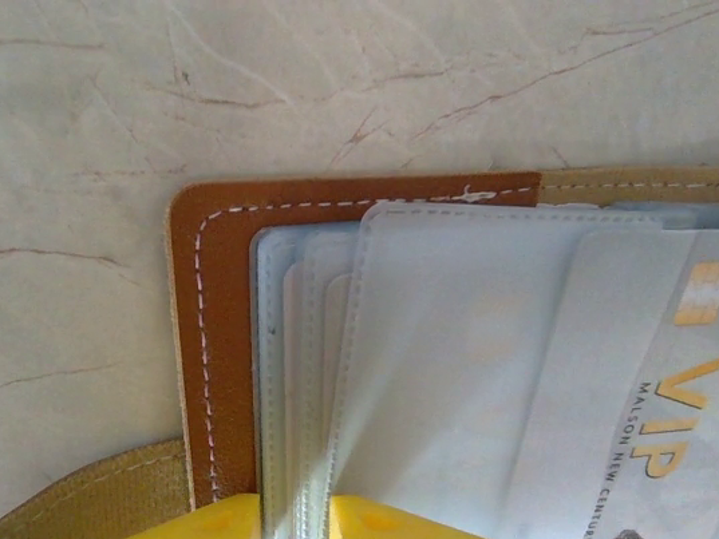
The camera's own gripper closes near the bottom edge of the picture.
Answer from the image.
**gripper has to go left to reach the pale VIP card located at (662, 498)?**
nope

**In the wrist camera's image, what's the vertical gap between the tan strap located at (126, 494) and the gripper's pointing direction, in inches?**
0.4 up

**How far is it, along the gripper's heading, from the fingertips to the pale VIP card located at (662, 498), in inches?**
0.5

